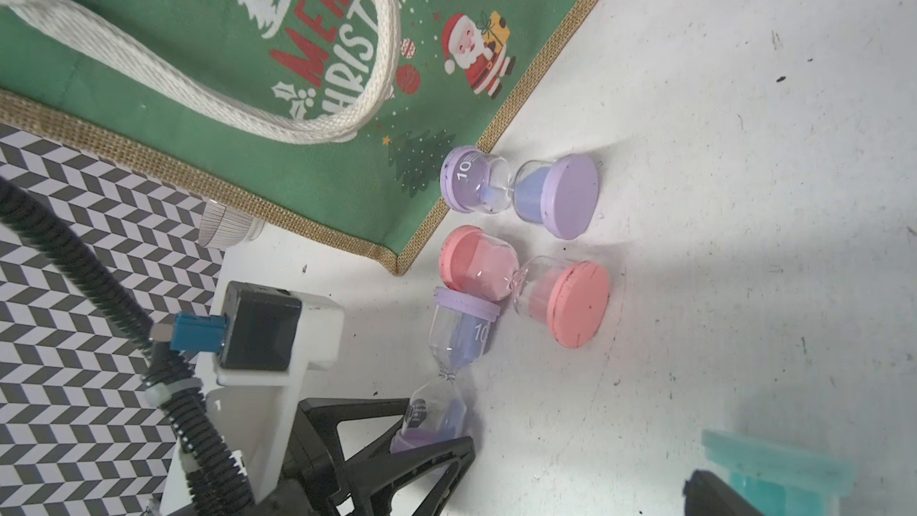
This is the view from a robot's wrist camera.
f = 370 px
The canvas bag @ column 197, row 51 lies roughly 22cm from the fingertips.
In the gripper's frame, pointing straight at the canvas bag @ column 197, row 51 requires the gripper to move up.
